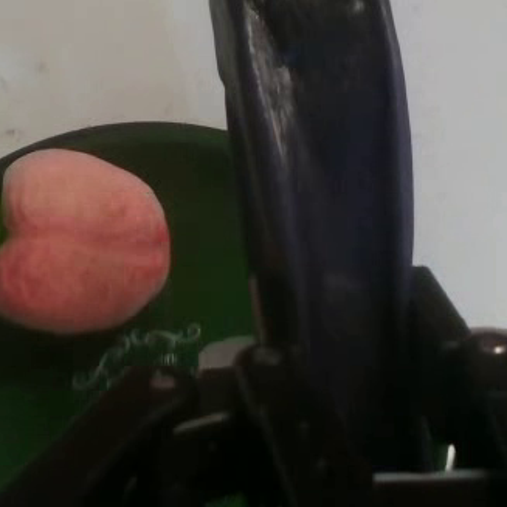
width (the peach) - 6.3 cm
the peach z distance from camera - 33.6 cm
